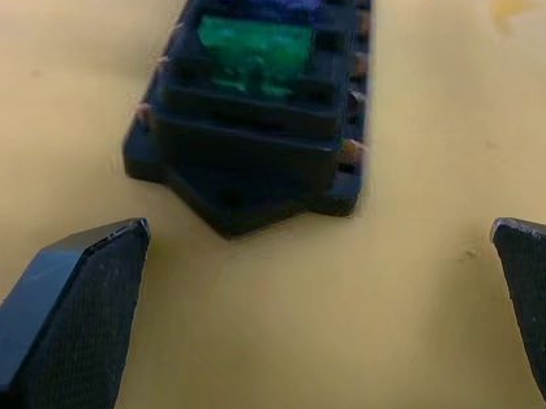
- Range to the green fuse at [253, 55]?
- ~0.100 m
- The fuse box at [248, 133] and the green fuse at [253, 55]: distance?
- ~0.015 m
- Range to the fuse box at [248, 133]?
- ~0.100 m
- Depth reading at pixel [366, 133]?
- ~0.134 m
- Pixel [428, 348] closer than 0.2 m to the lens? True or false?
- True
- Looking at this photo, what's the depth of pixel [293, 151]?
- ~0.102 m
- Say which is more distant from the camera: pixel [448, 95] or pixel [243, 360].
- Pixel [448, 95]
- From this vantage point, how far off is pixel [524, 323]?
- ~0.090 m
